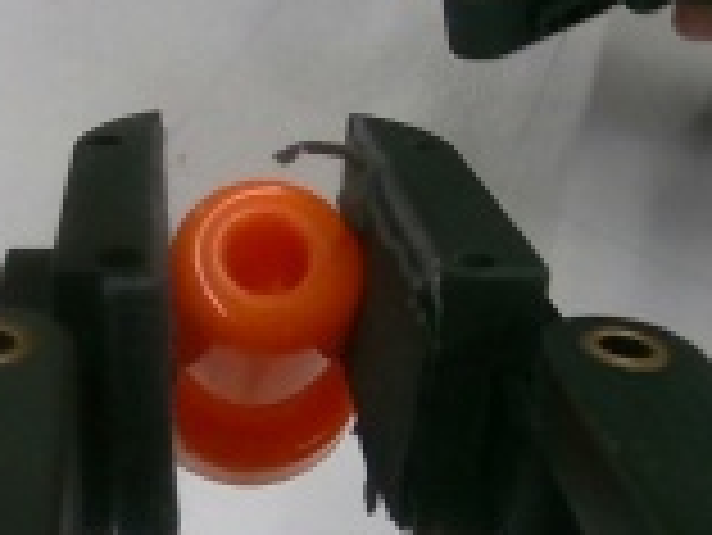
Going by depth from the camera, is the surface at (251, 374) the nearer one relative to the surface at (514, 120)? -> Yes
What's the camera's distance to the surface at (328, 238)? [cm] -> ~9.8 centimeters
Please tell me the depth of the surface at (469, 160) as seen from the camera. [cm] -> ~31.1 centimeters
